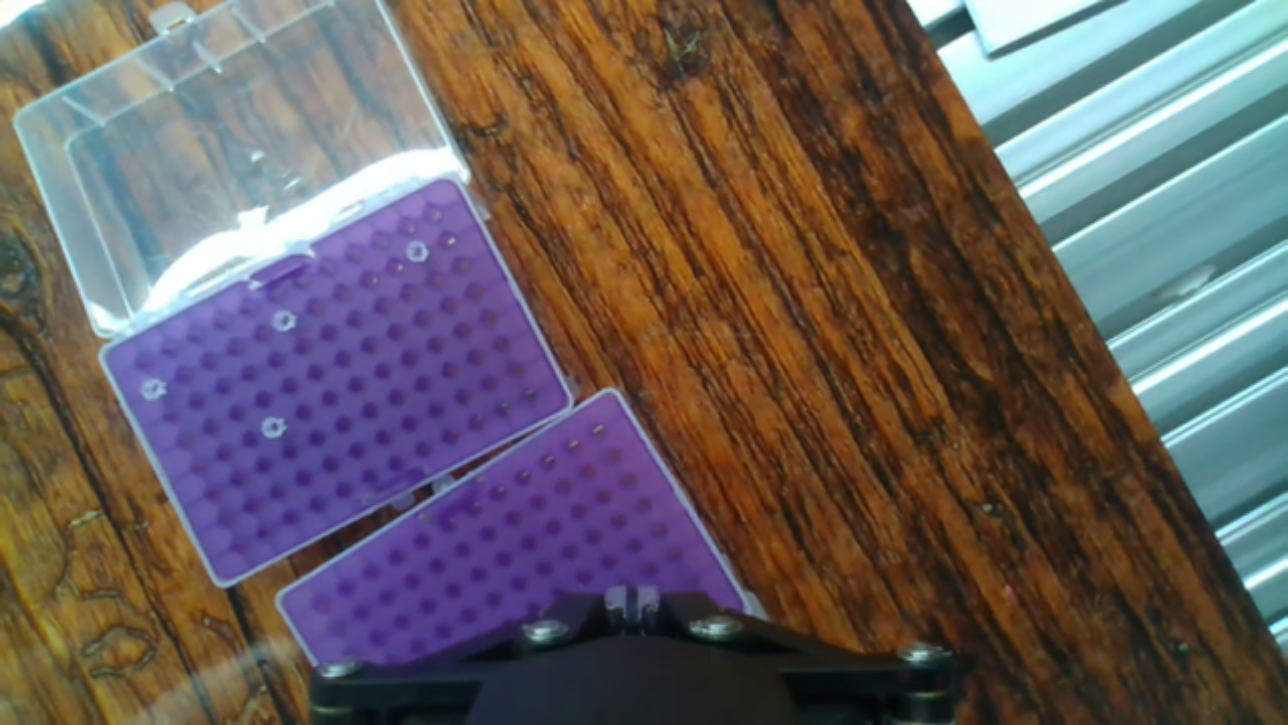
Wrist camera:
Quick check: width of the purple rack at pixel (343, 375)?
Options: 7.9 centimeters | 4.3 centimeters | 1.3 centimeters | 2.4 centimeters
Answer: 7.9 centimeters
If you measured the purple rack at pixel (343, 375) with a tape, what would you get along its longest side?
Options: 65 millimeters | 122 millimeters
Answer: 122 millimeters
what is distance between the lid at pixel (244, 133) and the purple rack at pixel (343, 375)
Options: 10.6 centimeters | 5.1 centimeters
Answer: 10.6 centimeters
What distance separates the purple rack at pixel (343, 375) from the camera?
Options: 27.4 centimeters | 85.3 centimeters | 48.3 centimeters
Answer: 27.4 centimeters
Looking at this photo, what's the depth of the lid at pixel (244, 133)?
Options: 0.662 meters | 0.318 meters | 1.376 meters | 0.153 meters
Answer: 0.318 meters
